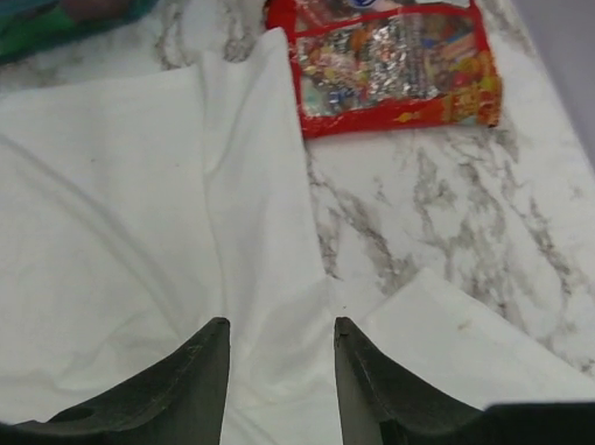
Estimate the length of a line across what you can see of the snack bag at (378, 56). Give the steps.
Actual span ≈ 19.4 cm
Edges: (292, 62), (489, 49)
Apparent span = √((489 − 292)² + (62 − 49)²) = 197 px
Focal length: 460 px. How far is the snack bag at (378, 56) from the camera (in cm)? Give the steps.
Distance = focal length × actual span / apparent span = 460 × 19.4 / 197 = 45.3 cm
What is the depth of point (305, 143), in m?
0.462
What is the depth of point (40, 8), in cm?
42.8
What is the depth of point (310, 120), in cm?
44.9
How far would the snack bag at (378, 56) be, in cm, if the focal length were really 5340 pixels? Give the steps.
Distance = focal length × actual span / apparent span = 5340 × 19.4 / 197 = 525.9 cm
